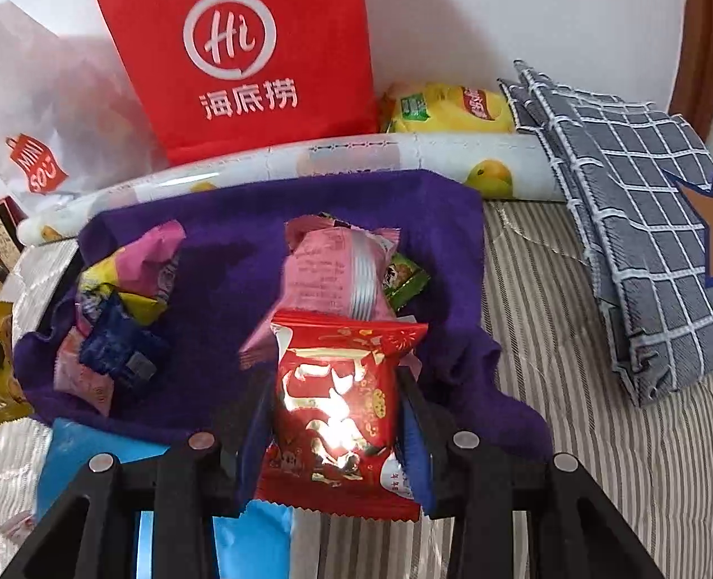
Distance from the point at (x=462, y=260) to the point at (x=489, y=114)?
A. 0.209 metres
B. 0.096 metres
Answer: A. 0.209 metres
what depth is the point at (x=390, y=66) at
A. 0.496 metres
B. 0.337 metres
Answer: B. 0.337 metres
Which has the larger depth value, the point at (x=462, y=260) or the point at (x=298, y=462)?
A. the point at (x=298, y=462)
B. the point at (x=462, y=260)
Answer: B. the point at (x=462, y=260)
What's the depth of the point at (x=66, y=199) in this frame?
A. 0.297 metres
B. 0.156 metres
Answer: A. 0.297 metres
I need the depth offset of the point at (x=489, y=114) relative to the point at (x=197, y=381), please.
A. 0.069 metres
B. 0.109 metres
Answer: B. 0.109 metres
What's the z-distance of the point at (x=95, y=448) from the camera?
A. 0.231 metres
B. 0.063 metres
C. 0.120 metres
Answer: C. 0.120 metres
